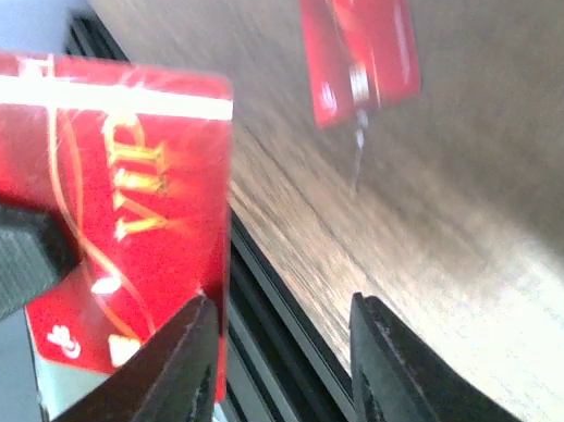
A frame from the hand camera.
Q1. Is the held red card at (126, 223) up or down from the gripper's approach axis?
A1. up

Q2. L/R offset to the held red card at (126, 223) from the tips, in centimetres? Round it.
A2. 3cm to the left

